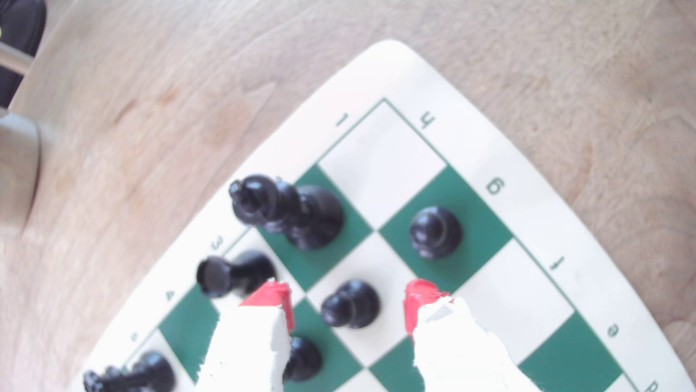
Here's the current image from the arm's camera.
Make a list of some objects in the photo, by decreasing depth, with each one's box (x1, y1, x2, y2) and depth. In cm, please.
1. green and white chessboard: [84, 41, 695, 392]; 17.5 cm
2. black chess pawn: [229, 175, 344, 249]; 16.1 cm
3. black chess pawn: [283, 336, 322, 382]; 16.1 cm
4. black chess pawn: [321, 279, 380, 328]; 15.6 cm
5. black chess pawn: [196, 250, 276, 298]; 14.7 cm
6. black chess pawn: [409, 206, 462, 259]; 14.5 cm

